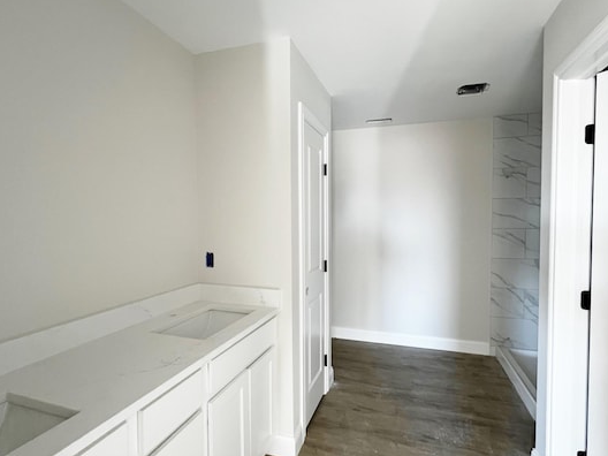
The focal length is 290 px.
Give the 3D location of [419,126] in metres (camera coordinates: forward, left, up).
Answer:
(3.10, -1.32, 1.14)

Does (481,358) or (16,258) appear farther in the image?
(481,358)

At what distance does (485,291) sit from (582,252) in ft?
6.04

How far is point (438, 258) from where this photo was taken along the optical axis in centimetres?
308

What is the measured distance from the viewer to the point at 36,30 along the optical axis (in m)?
1.22

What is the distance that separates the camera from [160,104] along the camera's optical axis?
1759 mm

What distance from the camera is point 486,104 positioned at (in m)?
2.52

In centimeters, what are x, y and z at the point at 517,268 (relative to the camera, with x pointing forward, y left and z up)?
(281, -225, -43)

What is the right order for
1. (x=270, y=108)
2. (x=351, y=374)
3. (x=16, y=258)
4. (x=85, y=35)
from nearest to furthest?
(x=16, y=258), (x=85, y=35), (x=270, y=108), (x=351, y=374)

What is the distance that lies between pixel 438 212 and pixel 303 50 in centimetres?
217

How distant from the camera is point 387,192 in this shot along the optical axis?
3.25 metres

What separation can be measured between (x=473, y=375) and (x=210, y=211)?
275 centimetres

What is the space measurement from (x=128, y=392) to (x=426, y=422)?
1995mm

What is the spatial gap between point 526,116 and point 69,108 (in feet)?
12.0

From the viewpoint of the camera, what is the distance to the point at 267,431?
5.75ft

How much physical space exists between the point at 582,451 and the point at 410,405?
1.08 m

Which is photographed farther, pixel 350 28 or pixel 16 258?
pixel 350 28

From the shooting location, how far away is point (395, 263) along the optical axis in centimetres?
325

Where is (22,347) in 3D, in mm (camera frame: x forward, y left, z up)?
(1158, 1035, -443)

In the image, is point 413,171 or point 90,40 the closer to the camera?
point 90,40

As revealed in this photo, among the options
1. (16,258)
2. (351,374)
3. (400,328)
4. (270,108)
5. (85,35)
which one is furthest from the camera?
(400,328)

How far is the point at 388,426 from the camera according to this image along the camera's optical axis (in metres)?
1.98

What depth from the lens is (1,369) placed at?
1.10 metres
